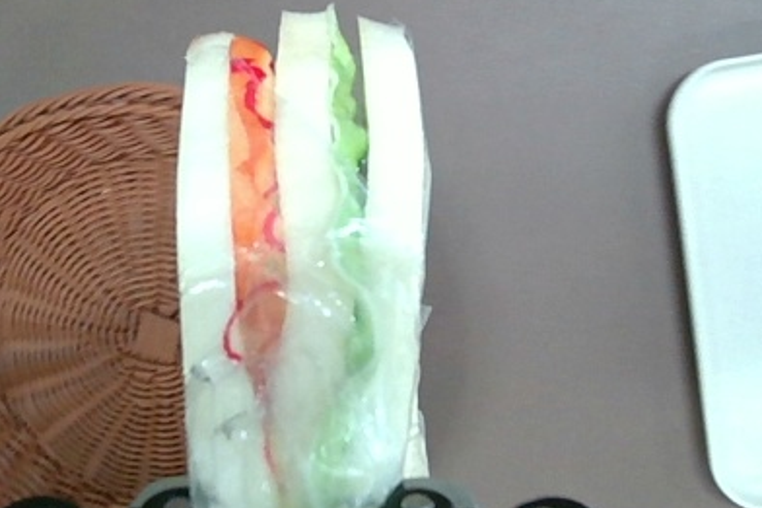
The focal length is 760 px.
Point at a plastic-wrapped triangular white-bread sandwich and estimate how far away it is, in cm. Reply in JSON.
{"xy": [300, 199], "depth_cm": 14.1}
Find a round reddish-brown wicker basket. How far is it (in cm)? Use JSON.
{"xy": [32, 341], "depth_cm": 45.0}
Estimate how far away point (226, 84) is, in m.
0.162
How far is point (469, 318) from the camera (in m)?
0.450
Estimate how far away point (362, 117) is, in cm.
16.5
